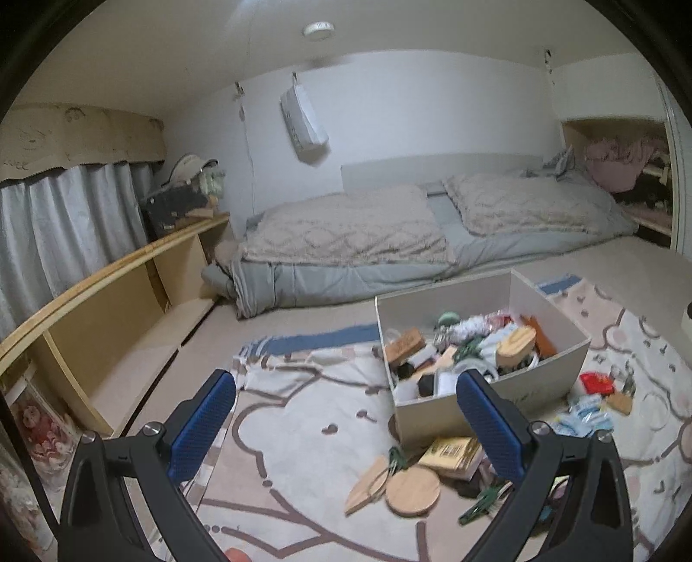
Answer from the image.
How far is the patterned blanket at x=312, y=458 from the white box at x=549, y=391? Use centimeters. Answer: 36.4 cm.
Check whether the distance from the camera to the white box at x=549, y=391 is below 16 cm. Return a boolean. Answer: False
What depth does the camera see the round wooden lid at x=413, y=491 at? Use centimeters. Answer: 24.6 cm.
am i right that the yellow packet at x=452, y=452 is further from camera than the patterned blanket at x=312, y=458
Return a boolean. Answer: False
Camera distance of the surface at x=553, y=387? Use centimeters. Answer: 28.0 cm.
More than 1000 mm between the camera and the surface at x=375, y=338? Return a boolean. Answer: False
